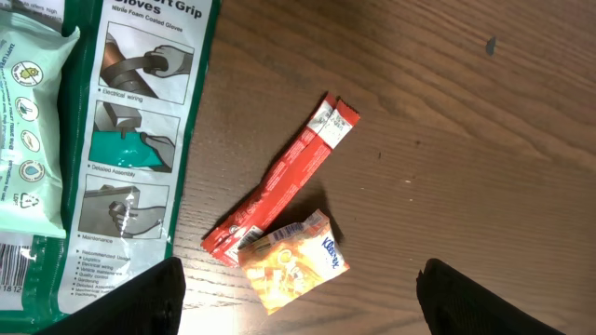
[request] If you stood beside the camera facing the same way as the lens, which side is the pale green pack on, right or left?
[reply] left
[request] If a level laser beam moves downward across the image from its top, which of the pale green pack or the barcode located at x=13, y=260 does it cross first?
[reply] the pale green pack
[request] Suppose you tipped the photo onto its side so its top edge faced right. Which of the pale green pack or the barcode would sit nearer the left edge?
[reply] the barcode
